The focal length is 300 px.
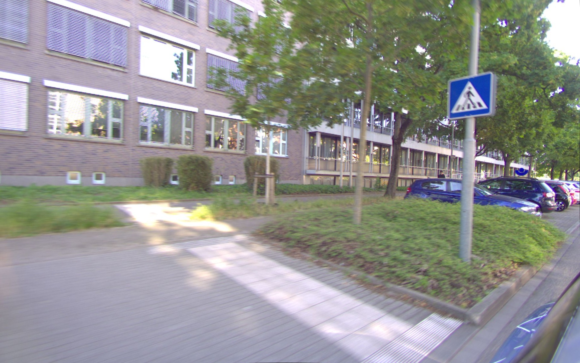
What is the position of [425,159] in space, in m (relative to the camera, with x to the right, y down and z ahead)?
(16.65, -2.07, 35.90)

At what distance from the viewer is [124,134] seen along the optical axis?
15.3m

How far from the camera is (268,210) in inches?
372

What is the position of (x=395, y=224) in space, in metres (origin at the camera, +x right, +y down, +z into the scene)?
(2.18, 0.88, 5.99)

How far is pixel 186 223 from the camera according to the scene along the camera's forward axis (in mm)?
7136

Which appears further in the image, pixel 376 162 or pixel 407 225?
pixel 376 162

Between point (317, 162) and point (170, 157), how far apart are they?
11876mm

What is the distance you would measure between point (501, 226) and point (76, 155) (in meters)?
16.3

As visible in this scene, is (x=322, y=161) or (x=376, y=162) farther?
(x=376, y=162)

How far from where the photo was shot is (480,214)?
6940mm

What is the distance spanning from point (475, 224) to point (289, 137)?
677 inches

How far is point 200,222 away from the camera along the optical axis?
292 inches

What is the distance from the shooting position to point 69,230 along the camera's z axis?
5872mm

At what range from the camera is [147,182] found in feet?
46.6

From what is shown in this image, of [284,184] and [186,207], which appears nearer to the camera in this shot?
[186,207]

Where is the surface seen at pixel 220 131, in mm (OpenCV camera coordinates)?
(-4164, -2847, 19056)

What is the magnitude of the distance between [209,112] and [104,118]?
18.2ft

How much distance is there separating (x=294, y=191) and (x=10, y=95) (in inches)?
505

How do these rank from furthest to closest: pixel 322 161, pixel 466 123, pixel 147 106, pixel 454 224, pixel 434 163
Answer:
1. pixel 434 163
2. pixel 322 161
3. pixel 466 123
4. pixel 147 106
5. pixel 454 224

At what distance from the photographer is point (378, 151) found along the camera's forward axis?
31.4 meters

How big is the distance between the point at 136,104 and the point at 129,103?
0.33m

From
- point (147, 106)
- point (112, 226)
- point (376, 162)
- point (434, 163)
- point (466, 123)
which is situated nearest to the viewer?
point (112, 226)

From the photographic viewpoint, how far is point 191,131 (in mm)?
17770
